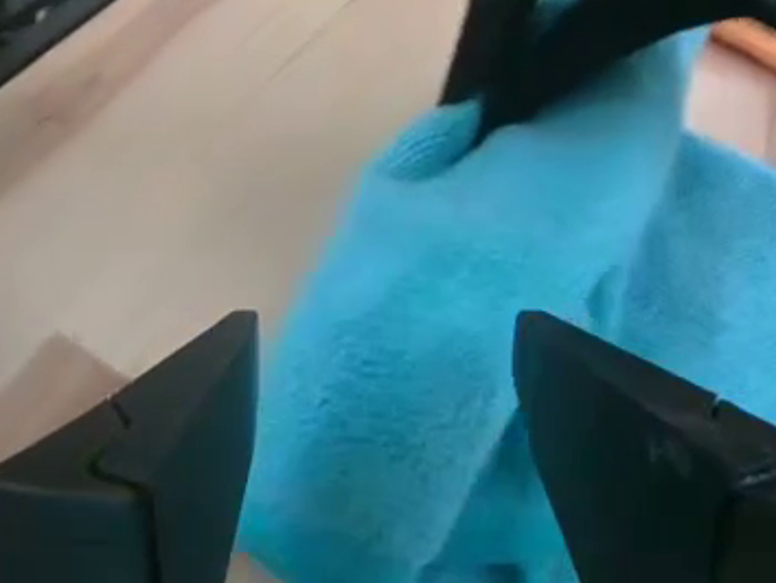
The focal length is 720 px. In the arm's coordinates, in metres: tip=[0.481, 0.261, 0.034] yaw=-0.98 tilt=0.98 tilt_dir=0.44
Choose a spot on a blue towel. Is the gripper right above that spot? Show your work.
Blue towel: at (428, 386)
Where the gripper would land: (353, 385)
Gap right in the image: about 0.013 m
Gap up in the image: about 0.000 m
Image right, in the arm's axes = (cos(yaw), sin(yaw)) = (cos(-0.98), sin(-0.98)) = (0.557, -0.830)
Image up, in the arm's axes = (-sin(yaw), cos(yaw)) = (0.830, 0.557)
Move = gap right * image right + gap up * image up = 0.013 * (0.557, -0.830) + 0.000 * (0.830, 0.557) = (0.007, -0.011) m
Target = tip + move = (0.481, 0.261) + (0.007, -0.011) = (0.488, 0.250) m
Length of the move = sqrt(0.007^2 + (-0.011)^2) = 0.013 m
Lined up (within 0.02 m)? 0.013 < 0.02, so yes
